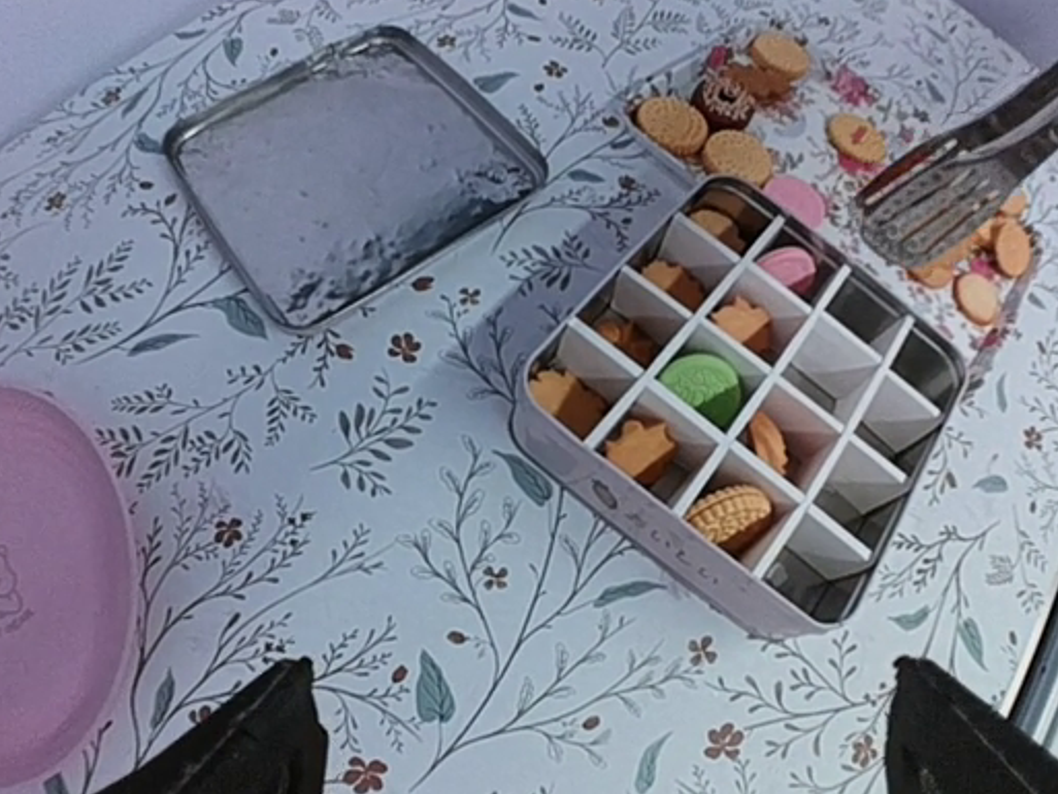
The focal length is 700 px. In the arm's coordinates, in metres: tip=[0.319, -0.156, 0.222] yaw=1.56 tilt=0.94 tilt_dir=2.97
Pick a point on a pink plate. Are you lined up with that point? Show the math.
Pink plate: pixel (38, 516)
Where the gripper would land, going straight down: (502, 692)
Gap right in the image ≈ -0.237 m
Gap up in the image ≈ 0.051 m
Image right, in the arm's axes = (cos(yaw), sin(yaw)) = (cos(1.56), sin(1.56)) = (0.011, 1.000)
Image up, in the arm's axes = (-sin(yaw), cos(yaw)) = (-1.000, 0.011)
Move = gap right * image right + gap up * image up = -0.237 * (0.011, 1.000) + 0.051 * (-1.000, 0.011) = (-0.054, -0.236) m
Goal = tip + move = (0.319, -0.156) + (-0.054, -0.236) = (0.265, -0.392) m
Length of the move = sqrt((-0.054)^2 + (-0.236)^2) = 0.242 m
Lined up (within 0.02 m)? 0.242 >= 0.02, so no
